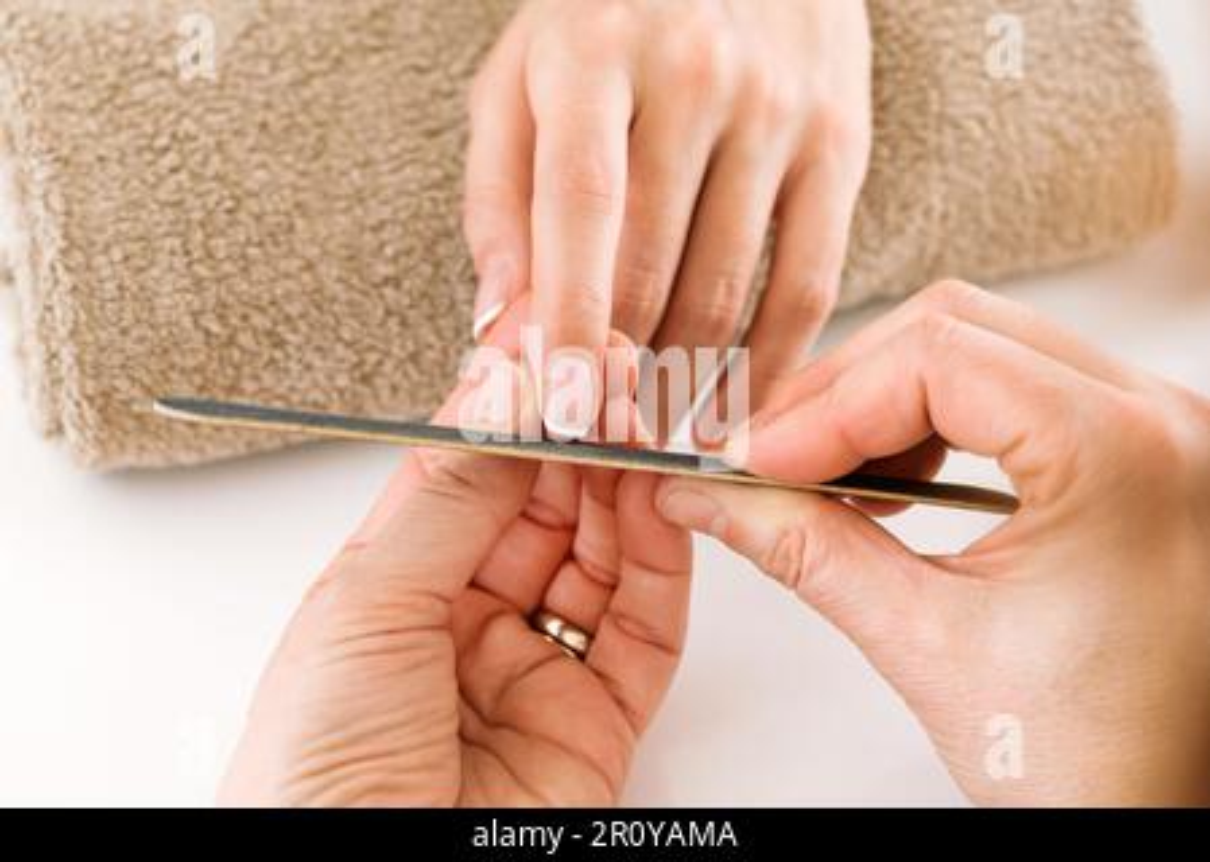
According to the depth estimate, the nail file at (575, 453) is 39 cm from the camera.
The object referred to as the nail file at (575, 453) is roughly 17 cm long.
